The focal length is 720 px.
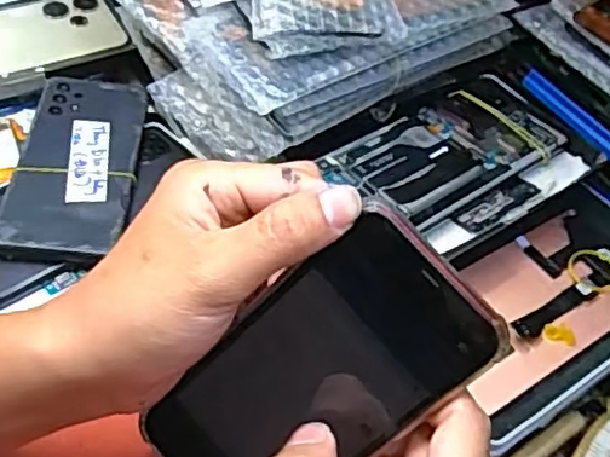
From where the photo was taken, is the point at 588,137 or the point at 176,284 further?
the point at 588,137

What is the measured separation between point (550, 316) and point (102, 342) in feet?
0.839

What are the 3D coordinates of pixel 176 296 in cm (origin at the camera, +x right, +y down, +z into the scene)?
(-4.6, 2.4, 25.9)

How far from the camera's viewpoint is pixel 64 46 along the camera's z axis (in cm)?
52.9

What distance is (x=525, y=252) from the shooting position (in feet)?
1.449

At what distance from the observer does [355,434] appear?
0.973 ft

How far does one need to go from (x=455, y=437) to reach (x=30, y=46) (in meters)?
0.421

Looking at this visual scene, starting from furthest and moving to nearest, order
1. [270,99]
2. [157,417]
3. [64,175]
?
[64,175] → [270,99] → [157,417]

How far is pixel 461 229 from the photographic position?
41.2cm

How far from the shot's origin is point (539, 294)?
0.420 metres

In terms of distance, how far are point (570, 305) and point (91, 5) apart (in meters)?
0.413

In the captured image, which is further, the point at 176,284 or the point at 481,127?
the point at 481,127

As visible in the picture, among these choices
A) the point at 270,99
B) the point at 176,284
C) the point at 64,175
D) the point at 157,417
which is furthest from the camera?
the point at 64,175

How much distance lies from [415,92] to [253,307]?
23.8 cm

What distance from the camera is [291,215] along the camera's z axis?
0.856ft

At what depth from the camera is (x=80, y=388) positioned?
27.8cm

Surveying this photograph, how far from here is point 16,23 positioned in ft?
1.747

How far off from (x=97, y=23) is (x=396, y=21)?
0.262m

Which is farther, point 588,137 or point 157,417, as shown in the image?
point 588,137

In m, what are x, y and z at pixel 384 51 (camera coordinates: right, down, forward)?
(0.046, -0.104, 0.413)

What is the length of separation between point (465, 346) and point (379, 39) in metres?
0.200

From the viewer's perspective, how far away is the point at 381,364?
0.287 metres

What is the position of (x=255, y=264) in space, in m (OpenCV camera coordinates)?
(-0.018, 0.012, 0.260)
